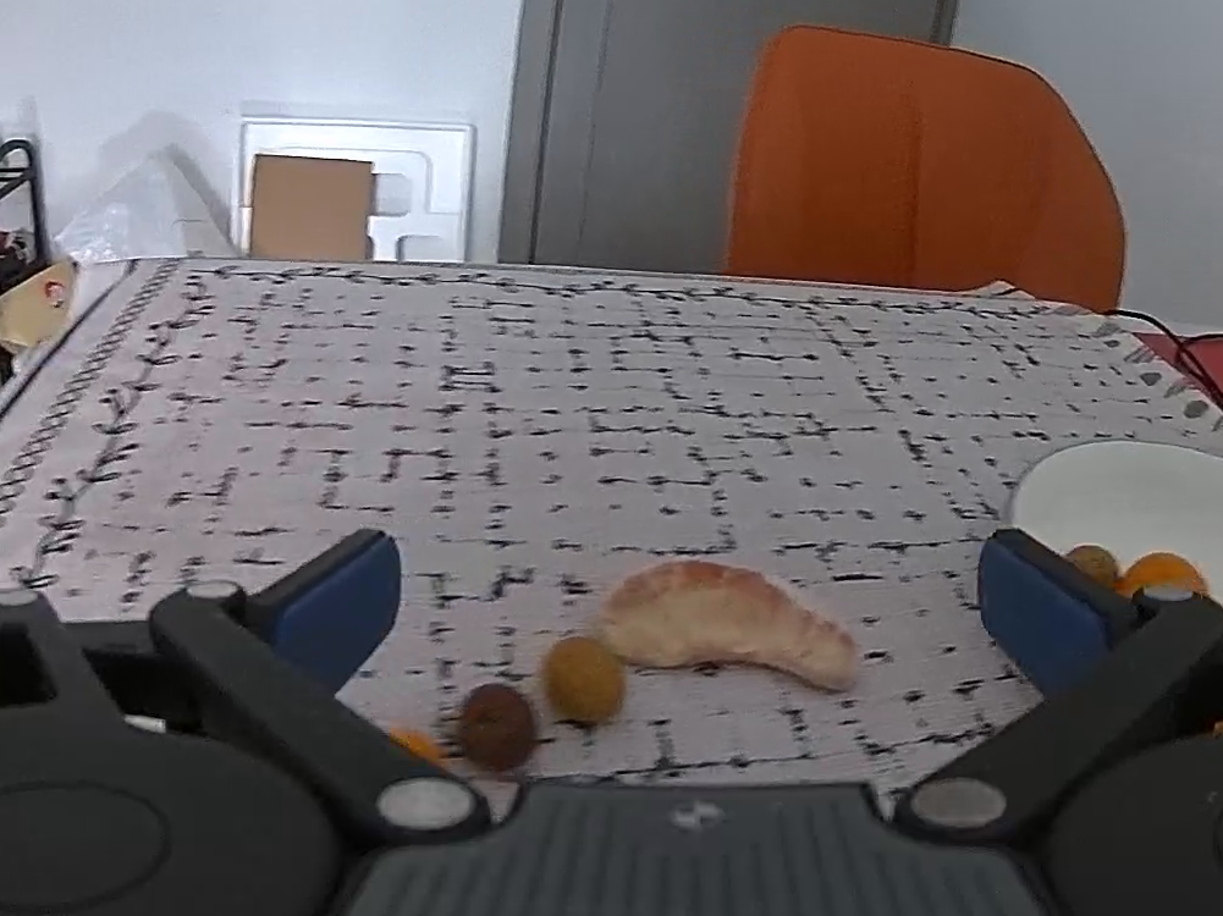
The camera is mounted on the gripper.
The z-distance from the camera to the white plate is 38 cm.
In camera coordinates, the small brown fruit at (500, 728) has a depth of 23 cm.
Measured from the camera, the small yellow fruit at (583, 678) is 25 cm away.
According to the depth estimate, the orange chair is 91 cm from the camera.
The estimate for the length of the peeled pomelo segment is 9 cm.
